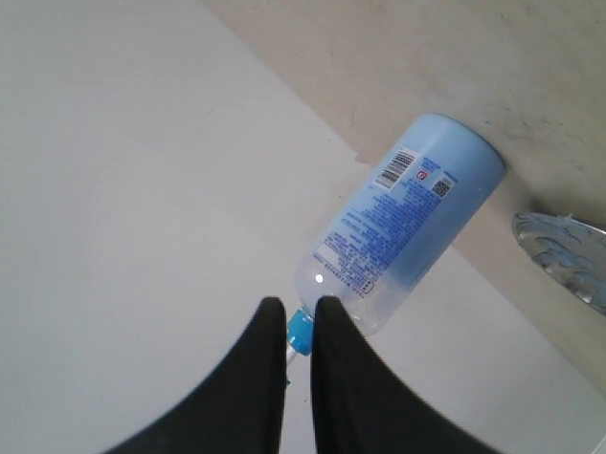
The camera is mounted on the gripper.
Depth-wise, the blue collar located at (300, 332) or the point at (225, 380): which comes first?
The point at (225, 380).

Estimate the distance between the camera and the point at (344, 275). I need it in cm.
35.7 cm.

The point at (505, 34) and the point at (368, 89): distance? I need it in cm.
21.3 cm.

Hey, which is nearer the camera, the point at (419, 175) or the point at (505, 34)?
The point at (505, 34).

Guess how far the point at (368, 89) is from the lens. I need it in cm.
44.4 cm.

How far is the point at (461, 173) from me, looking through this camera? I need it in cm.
36.0 cm.

